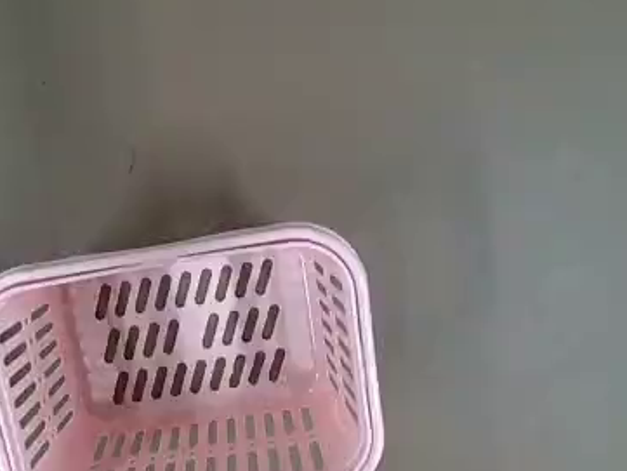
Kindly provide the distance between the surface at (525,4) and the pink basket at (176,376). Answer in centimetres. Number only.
43.0

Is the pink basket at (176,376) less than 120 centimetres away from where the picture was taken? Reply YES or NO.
YES

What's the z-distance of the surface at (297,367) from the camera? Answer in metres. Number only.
0.613

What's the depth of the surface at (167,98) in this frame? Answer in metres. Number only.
0.569

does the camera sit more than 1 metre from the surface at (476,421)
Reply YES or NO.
NO

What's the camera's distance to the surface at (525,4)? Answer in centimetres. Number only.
59.1

